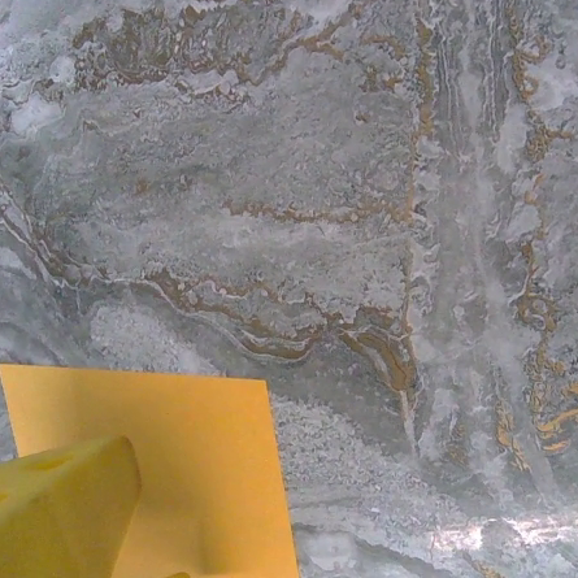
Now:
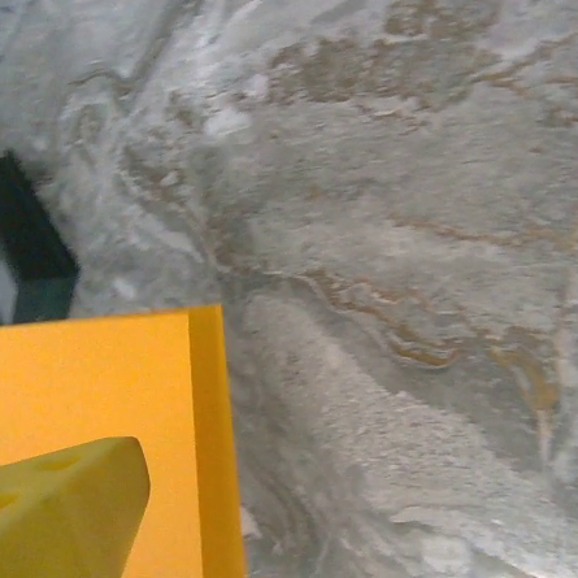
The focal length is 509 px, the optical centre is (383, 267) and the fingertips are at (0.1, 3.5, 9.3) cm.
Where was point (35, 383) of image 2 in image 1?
out of view
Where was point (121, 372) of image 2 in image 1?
out of view
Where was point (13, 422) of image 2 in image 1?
out of view
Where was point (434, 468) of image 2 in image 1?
[307, 466]
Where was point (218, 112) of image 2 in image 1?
[24, 103]
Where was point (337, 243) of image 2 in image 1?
[175, 240]
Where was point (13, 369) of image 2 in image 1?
out of view
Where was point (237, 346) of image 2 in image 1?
[87, 366]
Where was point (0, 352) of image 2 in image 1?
out of view
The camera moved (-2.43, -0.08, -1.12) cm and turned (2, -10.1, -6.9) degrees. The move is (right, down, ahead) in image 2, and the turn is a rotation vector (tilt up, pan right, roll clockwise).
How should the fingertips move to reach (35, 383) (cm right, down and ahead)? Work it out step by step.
Match in image 1: out of view, so can't triangulate
Estimated depth ≈ 18.0 cm
Right of the camera ≈ -12.5 cm
Down from the camera ≈ 4.2 cm
From the fingertips = (right, down, depth) − fingertips = (-12.5, 4.2, 18.0) − (0.1, 3.5, 9.3) = (-12.6, 0.7, 8.7) cm
Would the fingertips close on that exact spot? no
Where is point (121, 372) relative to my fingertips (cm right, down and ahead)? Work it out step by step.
Match in image 1: out of view, so can't triangulate
Estimated depth ≈ 18.3 cm
Right of the camera = (x − centre x) × depth ÷ focal length = (121 − 383) × 18.3 ÷ 509 = -9.4 cm
Down from the camera = (y − centre y) × depth ÷ focal length = (372 − 267) × 18.3 ÷ 509 = 3.8 cm
From the fingertips = (right, down, depth) − fingertips = (-9.4, 3.8, 18.3) − (0.1, 3.5, 9.3) = (-9.5, 0.3, 9.0) cm
Would the fingertips close on that exact spot? no
